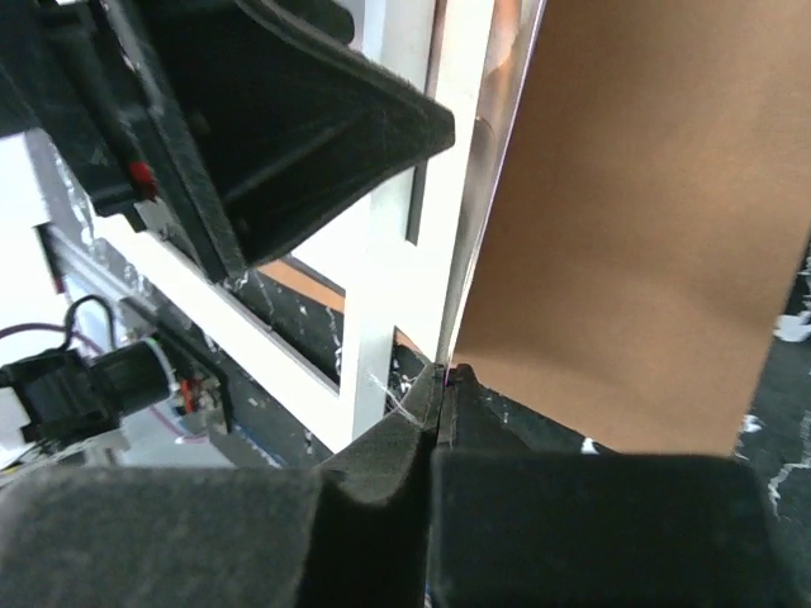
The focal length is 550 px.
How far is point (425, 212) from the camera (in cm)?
24.8
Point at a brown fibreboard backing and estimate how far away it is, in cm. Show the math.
Location: (672, 215)
Endpoints: (512, 139), (804, 243)
Size in the image = √((804 - 512)² + (243 - 139)²) = 310 px
Actual size ≈ 10.4 cm
Depth = focal length × actual size / size in the image = 550 × 10.4 / 310 = 18.5 cm
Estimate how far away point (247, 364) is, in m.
0.384
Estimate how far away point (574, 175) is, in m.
0.196
